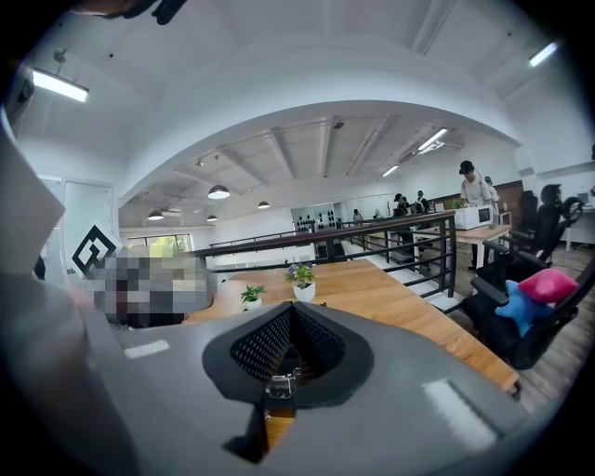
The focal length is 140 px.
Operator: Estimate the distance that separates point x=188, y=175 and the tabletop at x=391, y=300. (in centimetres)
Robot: Roughly 537.5 centimetres.
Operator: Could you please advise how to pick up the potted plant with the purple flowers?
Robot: Grip the white pot gently and keep it upright, so that the flowers aren't crushed and no soil spills.
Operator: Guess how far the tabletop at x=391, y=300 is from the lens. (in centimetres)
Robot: Roughly 41.2 centimetres.
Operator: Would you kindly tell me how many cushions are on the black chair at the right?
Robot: Two cushions.
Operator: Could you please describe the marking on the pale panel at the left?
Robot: It is a bold black diamond-shaped outline with a line design inside it.
